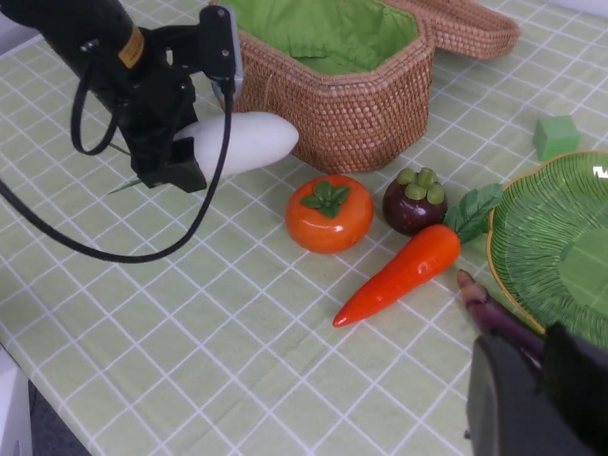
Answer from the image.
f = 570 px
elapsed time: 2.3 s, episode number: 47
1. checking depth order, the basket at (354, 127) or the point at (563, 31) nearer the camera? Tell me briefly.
The basket at (354, 127) is in front.
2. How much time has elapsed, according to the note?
2.3 s
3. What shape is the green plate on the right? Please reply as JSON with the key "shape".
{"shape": "round"}
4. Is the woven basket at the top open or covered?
The woven basket is open at the top.
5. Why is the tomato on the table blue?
The tomato isn't blue; it's red-orange with a green top.
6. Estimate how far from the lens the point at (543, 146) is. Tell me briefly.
I'd say 62.9 centimeters.
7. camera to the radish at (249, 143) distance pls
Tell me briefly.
That's 51.3 centimeters.
